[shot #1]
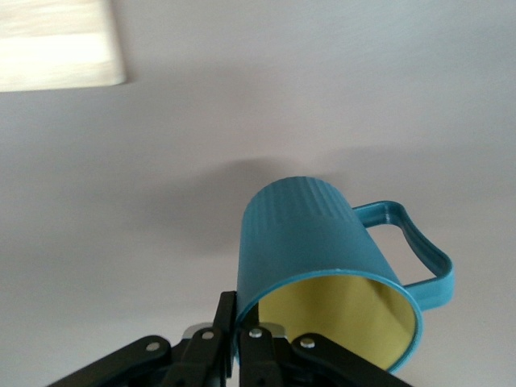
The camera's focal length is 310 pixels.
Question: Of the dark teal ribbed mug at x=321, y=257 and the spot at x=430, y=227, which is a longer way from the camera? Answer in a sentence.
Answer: The spot at x=430, y=227 is farther.

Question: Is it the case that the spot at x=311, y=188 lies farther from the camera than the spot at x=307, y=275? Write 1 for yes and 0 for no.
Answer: 1

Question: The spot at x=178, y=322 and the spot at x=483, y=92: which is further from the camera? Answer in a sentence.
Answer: The spot at x=178, y=322 is the more distant one.

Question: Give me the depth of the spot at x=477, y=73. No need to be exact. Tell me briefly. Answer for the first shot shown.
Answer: Maybe 25 centimetres.

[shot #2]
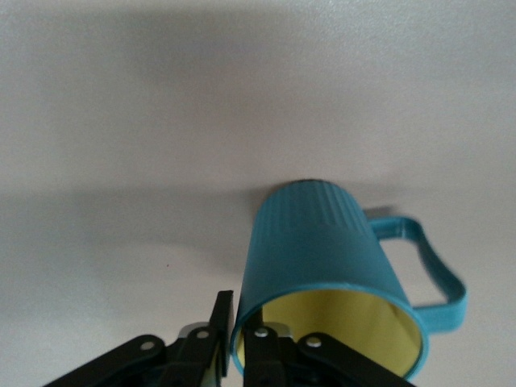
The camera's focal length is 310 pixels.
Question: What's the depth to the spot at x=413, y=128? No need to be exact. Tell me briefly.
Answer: Somewhere near 18 centimetres.

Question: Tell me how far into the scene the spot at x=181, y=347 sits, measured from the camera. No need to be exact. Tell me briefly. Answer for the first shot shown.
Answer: Around 12 centimetres.

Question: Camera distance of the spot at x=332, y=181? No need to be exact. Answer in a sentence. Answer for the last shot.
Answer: It's 20 centimetres away.

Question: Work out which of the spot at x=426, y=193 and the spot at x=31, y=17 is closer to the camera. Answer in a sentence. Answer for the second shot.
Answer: The spot at x=31, y=17 is closer to the camera.

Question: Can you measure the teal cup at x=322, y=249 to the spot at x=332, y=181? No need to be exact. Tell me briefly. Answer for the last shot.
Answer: Straight line: 7 centimetres.

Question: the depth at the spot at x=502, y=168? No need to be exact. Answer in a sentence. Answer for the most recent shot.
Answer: The camera is 19 centimetres from the spot at x=502, y=168.

